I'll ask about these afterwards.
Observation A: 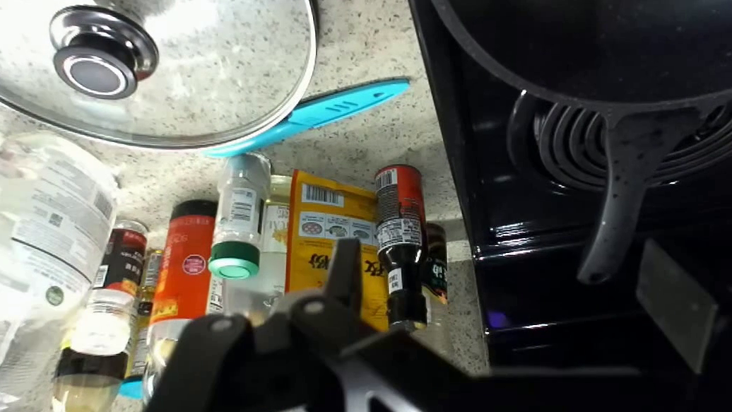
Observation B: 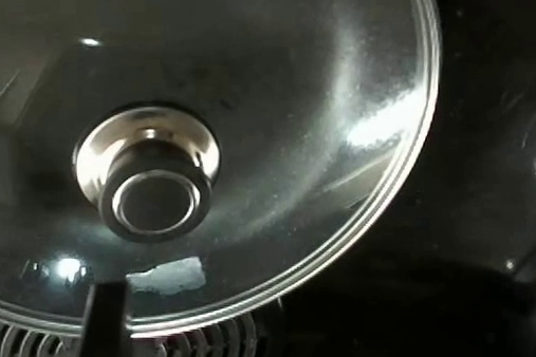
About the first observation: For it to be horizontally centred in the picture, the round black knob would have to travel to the right.
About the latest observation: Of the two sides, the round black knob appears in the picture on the left.
